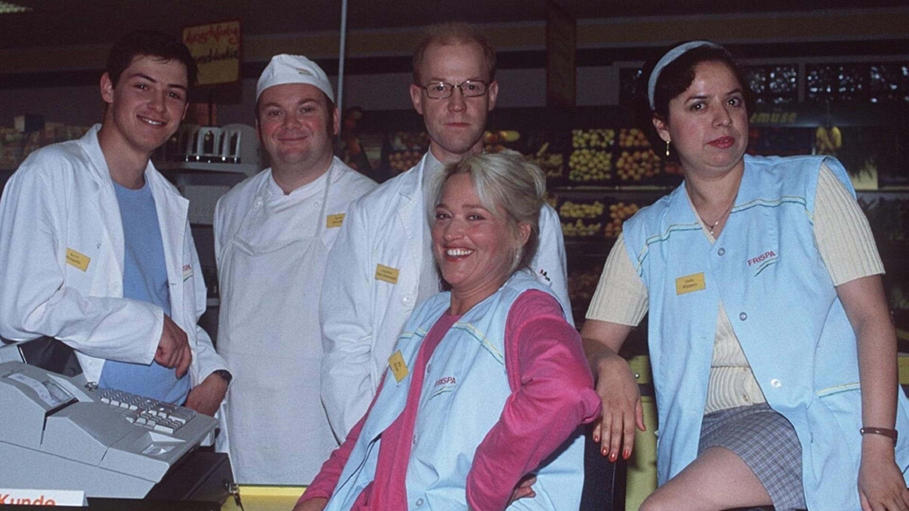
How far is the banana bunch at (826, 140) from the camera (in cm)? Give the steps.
Endpoints: (831, 126), (831, 155)
Actual span ~ 20.6 cm
Span in pixels = 155 - 126 = 29 px
Focal length ~ 880 px
Depth = focal length * actual span / span in pixels = 880 * 20.6 / 29 = 625.1 cm
